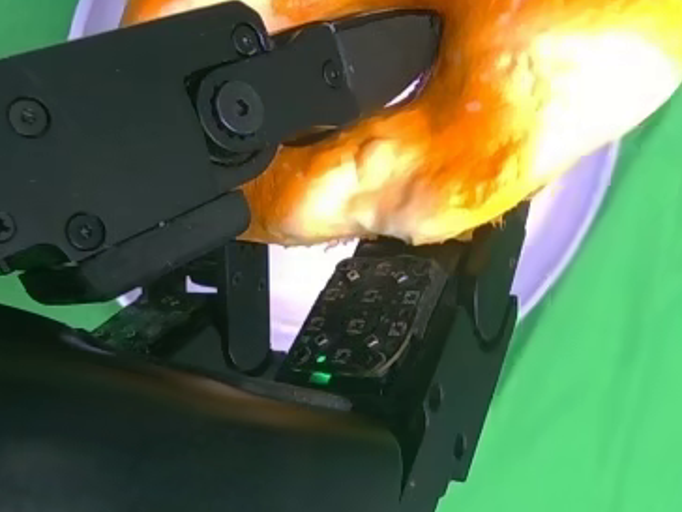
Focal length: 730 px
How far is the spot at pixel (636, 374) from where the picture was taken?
Close to 14.1 in.

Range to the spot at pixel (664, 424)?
Looks like 15.1 in.

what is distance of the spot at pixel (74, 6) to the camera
Depth: 8.3 in.

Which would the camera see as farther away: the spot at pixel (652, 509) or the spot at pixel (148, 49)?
My answer is the spot at pixel (652, 509).

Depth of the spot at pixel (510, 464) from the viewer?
Looks like 13.6 in.

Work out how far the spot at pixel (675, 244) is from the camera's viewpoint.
Roughly 13.2 in from the viewpoint.

